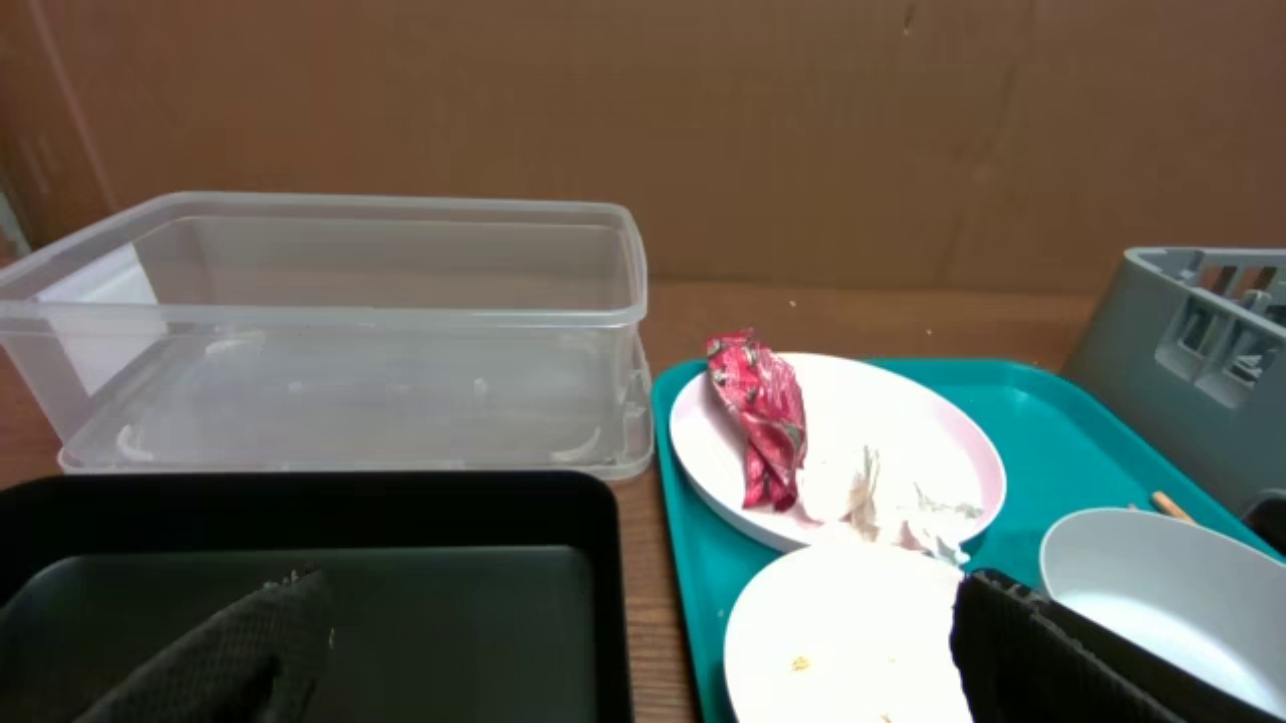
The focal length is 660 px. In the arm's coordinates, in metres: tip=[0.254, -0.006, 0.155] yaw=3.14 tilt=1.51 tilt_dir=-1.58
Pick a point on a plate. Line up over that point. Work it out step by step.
Plate: pixel (925, 452)
Where the gripper would land: below the image
Error right in the image ≈ 0.178 m
Error up in the image ≈ 0.244 m
Image right, in the arm's axes = (cos(yaw), sin(yaw)) = (cos(3.14), sin(3.14)) = (-1.000, 0.002)
Image up, in the arm's axes = (-sin(yaw), cos(yaw)) = (-0.002, -1.000)
Move = error right · image right + error up · image up = 0.178 · (-1.000, 0.002) + 0.244 · (-0.002, -1.000) = (-0.178, -0.244) m
Goal = tip + move = (0.254, -0.006) + (-0.178, -0.244) = (0.076, -0.250) m
Length of the move = √((-0.178)² + (-0.244)²) = 0.302 m
Already lined up (within 0.02 m)? 0.302 ≥ 0.02, so no
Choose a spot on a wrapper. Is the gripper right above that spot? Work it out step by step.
Wrapper: pixel (760, 418)
Where the gripper would land: below the image
Error right in the image ≈ 0.076 m
Error up in the image ≈ 0.242 m
Image right, in the arm's axes = (cos(yaw), sin(yaw)) = (cos(3.14), sin(3.14)) = (-1.000, 0.002)
Image up, in the arm's axes = (-sin(yaw), cos(yaw)) = (-0.002, -1.000)
Move = error right · image right + error up · image up = 0.076 · (-1.000, 0.002) + 0.242 · (-0.002, -1.000) = (-0.076, -0.242) m
Goal = tip + move = (0.254, -0.006) + (-0.076, -0.242) = (0.178, -0.248) m
Length of the move = √((-0.076)² + (-0.242)²) = 0.254 m
Lined up (within 0.02 m)? 0.254 ≥ 0.02, so no
